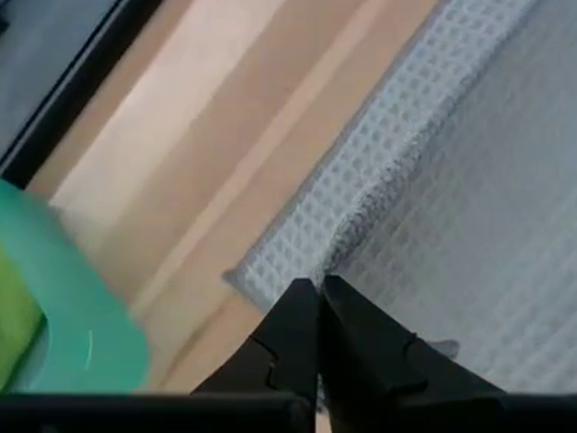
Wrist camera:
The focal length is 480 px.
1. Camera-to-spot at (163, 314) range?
0.240 metres
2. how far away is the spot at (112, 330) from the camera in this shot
0.215 metres
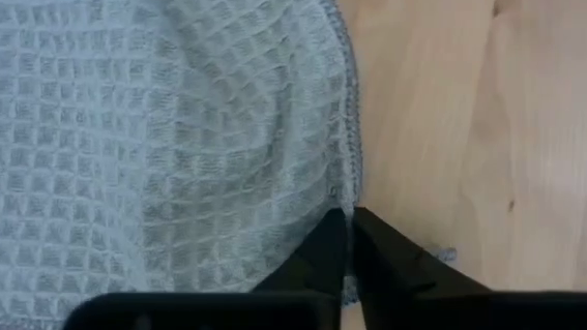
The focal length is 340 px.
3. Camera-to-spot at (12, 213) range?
0.114 metres
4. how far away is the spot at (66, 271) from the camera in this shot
0.113 metres
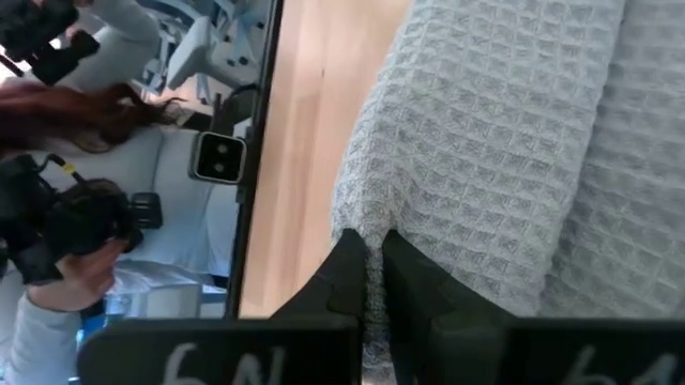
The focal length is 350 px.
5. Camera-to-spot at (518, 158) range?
0.103 metres
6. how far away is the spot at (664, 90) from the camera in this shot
0.102 metres
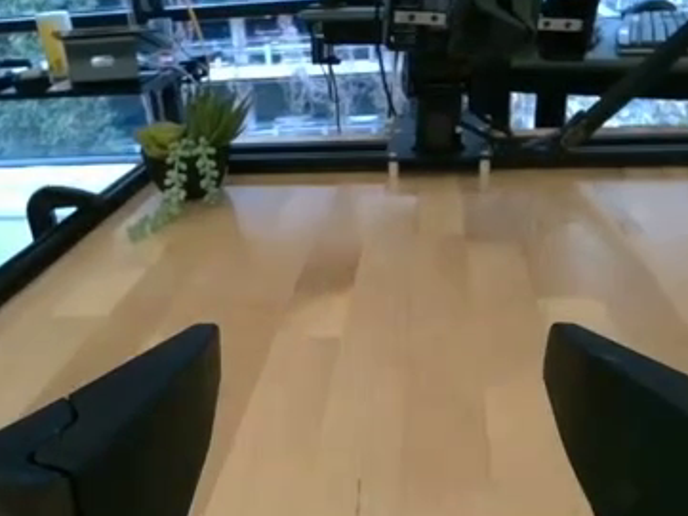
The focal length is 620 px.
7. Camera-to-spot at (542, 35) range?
0.553 metres
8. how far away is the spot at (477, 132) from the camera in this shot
0.794 metres
